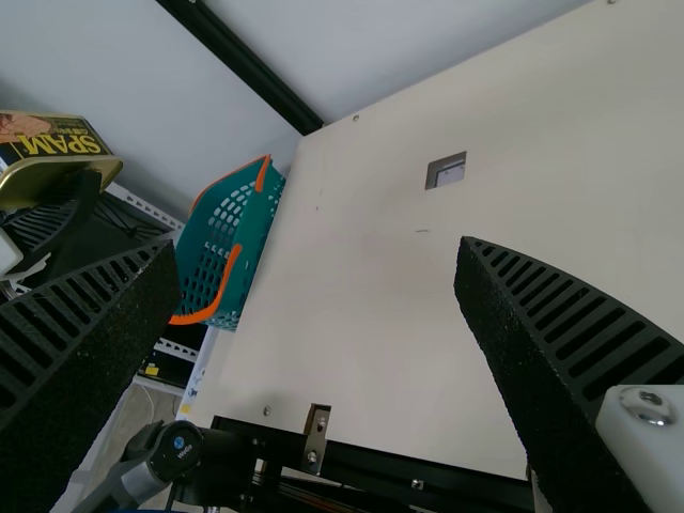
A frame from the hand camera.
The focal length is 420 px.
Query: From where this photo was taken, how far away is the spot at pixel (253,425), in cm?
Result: about 61.7 cm
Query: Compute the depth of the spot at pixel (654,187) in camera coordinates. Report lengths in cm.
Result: about 40.1 cm
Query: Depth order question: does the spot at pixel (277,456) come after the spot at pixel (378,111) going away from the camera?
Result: no
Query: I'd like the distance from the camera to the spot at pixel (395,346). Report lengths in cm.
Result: about 51.5 cm
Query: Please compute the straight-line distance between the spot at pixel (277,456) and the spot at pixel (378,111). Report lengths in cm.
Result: about 60.7 cm
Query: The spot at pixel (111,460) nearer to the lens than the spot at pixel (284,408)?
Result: no
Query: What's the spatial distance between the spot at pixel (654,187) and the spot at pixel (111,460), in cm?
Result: about 279.6 cm
